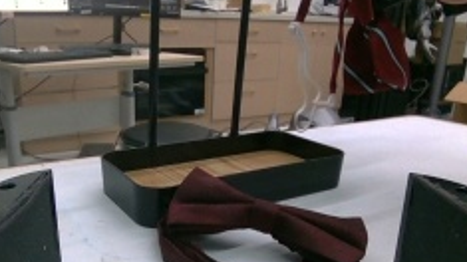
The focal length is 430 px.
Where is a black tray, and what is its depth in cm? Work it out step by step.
Position in the image: (289, 173)
Endpoints: (106, 192), (340, 161)
Span in the image = √((340 − 106)² + (192 − 161)²) = 236 px
Actual span ≈ 19.8 cm
Depth = focal length × actual span ÷ span in the image = 430 × 19.8 ÷ 236 = 36.1 cm
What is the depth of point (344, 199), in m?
0.36
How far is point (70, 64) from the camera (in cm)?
142.9
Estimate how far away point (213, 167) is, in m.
0.40
